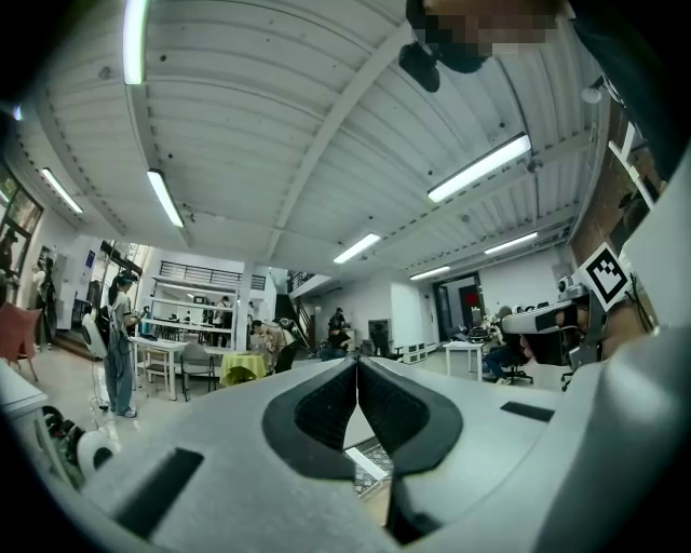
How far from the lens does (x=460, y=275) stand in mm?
4981

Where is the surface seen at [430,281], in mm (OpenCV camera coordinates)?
(2936, 168, 5641)

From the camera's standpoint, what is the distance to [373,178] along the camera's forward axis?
182.2 centimetres

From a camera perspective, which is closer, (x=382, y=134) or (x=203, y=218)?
(x=382, y=134)

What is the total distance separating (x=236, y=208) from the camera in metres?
2.11

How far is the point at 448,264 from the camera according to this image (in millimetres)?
4339

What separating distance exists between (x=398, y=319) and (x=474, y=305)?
3516 millimetres

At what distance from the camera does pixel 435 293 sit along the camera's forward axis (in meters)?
5.71

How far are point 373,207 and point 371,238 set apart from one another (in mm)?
465

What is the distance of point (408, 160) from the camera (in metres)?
1.54

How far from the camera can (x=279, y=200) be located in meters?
2.08

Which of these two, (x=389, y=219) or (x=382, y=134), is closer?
(x=382, y=134)

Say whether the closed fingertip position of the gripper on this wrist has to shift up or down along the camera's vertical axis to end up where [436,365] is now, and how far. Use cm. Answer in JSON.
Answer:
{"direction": "down", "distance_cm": 212.8}

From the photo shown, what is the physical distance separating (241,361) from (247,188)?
2247mm

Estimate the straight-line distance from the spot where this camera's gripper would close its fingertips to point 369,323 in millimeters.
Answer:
4771

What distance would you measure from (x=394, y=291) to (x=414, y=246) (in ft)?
4.68

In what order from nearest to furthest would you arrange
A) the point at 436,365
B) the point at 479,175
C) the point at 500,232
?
the point at 479,175, the point at 500,232, the point at 436,365

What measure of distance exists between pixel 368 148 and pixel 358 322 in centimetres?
449.0

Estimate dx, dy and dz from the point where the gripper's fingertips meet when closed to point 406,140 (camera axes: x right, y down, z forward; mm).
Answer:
(558, -1422, 1206)

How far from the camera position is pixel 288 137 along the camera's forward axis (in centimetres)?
125.1

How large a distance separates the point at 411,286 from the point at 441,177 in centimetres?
374.4

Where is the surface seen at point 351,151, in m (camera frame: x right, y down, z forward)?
(0.013, -1.306, 1.460)

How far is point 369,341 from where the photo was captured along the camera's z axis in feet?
14.33

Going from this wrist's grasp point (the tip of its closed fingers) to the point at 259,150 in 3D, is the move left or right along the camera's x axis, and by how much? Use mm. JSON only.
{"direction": "left", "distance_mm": 953}

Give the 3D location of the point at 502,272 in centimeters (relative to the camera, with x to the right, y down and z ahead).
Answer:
(465.0, -12.4, 392.0)

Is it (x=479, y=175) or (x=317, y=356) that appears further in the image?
(x=317, y=356)

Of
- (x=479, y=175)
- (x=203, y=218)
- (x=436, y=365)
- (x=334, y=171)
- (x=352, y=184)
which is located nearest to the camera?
(x=479, y=175)
